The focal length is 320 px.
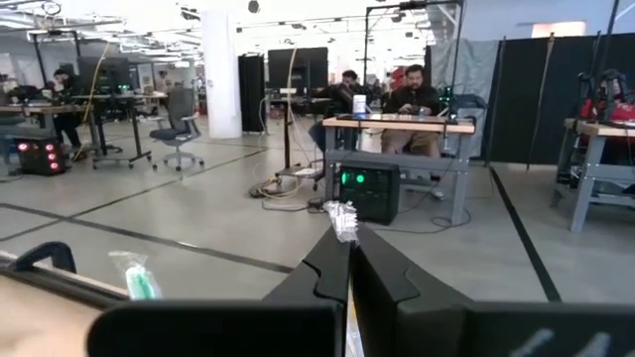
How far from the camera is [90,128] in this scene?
14.879 ft

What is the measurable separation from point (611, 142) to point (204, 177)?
162.22 inches

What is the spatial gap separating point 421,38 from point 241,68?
344.0cm

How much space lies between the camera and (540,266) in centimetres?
215.7

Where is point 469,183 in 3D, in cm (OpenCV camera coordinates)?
(184.0, 5.1, 388.8)

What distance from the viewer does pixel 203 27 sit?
5.751m

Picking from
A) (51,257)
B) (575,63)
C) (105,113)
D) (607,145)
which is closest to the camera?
(51,257)

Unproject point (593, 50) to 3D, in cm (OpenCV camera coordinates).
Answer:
(338.2, -158.7, 392.1)

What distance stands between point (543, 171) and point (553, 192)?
3.493ft

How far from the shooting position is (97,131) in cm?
463.9

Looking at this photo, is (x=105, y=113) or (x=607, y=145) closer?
(x=607, y=145)

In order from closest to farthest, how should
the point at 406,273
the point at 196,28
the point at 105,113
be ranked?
1. the point at 406,273
2. the point at 105,113
3. the point at 196,28

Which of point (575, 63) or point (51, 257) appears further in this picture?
point (575, 63)

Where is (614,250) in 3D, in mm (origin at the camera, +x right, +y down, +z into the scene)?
(2197, 523, 2368)

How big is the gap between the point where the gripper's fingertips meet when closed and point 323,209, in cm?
300.2

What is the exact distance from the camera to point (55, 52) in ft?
16.288

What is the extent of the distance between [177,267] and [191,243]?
1.100 feet

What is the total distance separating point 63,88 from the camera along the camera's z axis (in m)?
4.442

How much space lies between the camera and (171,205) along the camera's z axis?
125.83 inches

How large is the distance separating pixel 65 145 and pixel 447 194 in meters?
5.220

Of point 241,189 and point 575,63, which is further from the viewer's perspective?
point 575,63

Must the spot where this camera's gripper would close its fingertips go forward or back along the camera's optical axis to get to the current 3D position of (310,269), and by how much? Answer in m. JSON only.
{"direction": "back", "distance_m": 0.038}

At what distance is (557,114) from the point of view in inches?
166.23

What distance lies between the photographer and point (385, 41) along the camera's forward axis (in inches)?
192.54

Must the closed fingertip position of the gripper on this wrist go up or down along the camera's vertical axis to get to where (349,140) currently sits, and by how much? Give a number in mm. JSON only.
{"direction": "up", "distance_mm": 405}

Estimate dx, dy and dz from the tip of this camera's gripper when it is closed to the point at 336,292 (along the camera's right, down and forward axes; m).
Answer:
(-0.007, 0.003, -0.047)

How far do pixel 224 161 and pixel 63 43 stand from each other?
3.128m
